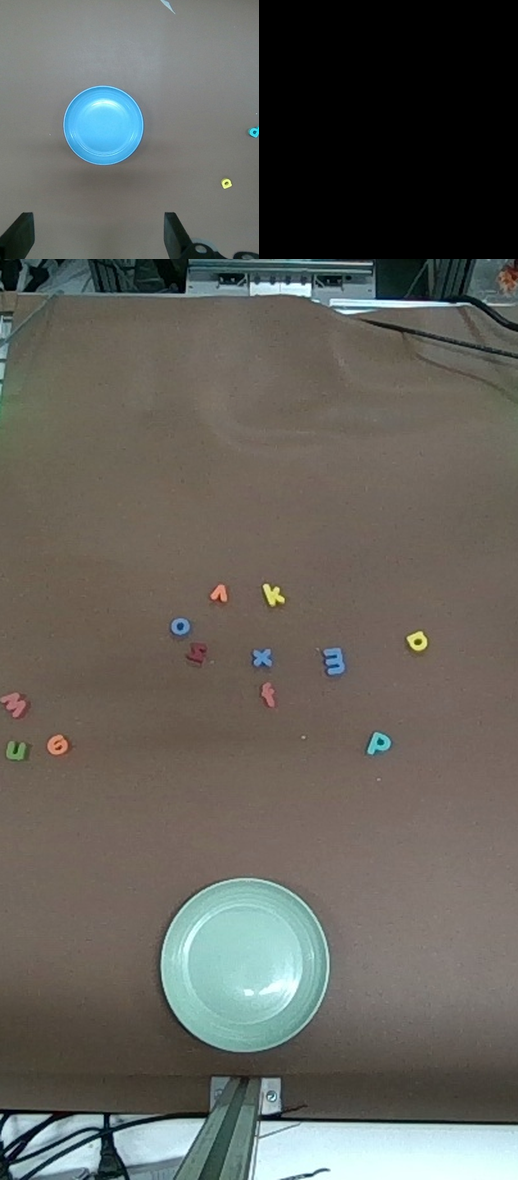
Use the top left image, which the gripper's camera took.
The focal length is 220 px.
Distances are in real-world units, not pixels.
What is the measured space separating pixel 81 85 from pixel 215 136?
0.368 m

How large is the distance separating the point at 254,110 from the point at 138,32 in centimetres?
35.6

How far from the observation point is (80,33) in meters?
0.528

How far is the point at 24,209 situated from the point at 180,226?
1.895 ft

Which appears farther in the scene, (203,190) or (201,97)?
(203,190)

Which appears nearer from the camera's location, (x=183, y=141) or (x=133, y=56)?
(x=133, y=56)

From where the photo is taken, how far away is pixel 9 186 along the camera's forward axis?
0.569 meters

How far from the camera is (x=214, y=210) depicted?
0.625 m

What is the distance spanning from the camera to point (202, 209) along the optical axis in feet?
2.039

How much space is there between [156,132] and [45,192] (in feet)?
1.109

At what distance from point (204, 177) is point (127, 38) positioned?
1.349 ft

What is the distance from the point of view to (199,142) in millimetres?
592

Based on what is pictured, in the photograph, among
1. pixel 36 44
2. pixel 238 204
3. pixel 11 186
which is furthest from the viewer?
pixel 238 204

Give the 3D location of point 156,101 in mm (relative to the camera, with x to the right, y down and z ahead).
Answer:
(67, -70, 567)

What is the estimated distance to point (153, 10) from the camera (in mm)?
535

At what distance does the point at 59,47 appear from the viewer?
1.736ft

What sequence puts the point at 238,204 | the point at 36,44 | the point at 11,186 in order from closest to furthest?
the point at 36,44
the point at 11,186
the point at 238,204

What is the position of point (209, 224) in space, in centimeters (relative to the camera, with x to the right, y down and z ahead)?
(22.4, 26.7, 63.0)

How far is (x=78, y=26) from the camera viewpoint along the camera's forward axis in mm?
526

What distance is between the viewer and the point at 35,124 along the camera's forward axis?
0.551m

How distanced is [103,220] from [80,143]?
22.9 cm

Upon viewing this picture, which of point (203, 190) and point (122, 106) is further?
point (203, 190)

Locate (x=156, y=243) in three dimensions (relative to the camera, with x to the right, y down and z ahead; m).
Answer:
(0.076, 0.326, 0.627)
